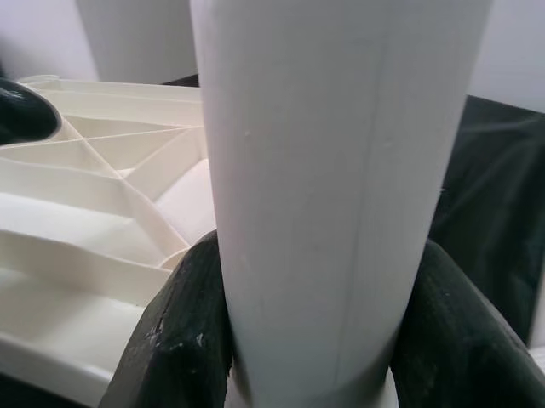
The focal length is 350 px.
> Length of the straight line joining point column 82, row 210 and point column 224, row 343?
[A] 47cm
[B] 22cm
B
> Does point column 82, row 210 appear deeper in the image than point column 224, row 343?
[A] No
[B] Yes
B
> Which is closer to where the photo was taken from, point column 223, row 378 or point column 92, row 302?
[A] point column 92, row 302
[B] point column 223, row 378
B
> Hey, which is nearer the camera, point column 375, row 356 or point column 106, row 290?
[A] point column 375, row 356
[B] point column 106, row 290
A
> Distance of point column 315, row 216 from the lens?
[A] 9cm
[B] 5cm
B
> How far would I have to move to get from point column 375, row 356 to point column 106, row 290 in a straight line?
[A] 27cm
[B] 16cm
B
